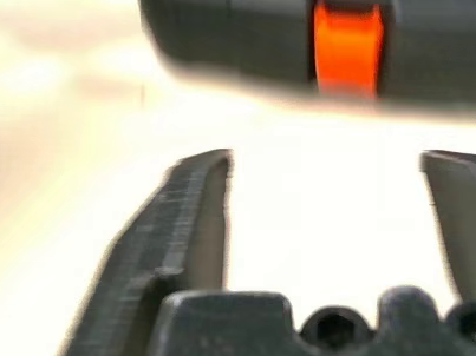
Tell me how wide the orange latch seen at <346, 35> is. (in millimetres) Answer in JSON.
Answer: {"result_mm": 28}
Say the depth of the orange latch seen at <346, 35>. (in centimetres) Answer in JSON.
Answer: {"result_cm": 19.7}
